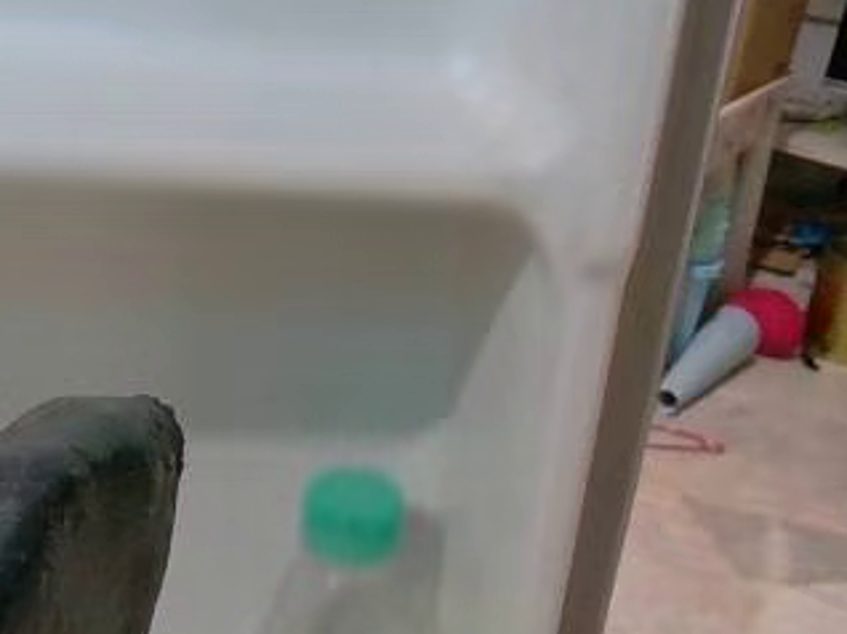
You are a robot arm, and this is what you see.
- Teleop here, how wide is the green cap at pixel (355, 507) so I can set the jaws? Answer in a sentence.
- To fit around the green cap at pixel (355, 507), the fingers should spread 1.1 in.
